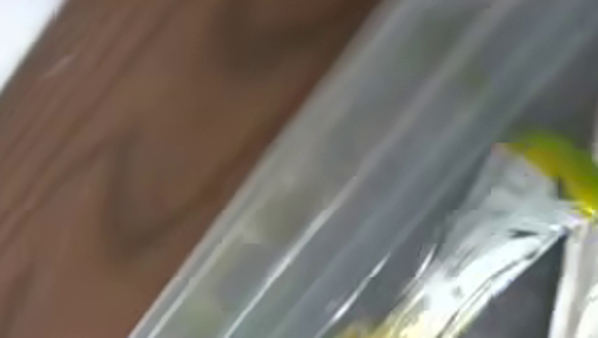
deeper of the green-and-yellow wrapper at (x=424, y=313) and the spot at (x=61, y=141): The spot at (x=61, y=141)
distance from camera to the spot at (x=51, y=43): 32 cm
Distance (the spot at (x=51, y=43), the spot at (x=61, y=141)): 4 cm
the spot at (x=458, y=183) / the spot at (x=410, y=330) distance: 5 cm
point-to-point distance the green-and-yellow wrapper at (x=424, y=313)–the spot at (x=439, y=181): 5 cm
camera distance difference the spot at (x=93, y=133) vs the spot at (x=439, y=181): 8 cm
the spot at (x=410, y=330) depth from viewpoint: 20 cm
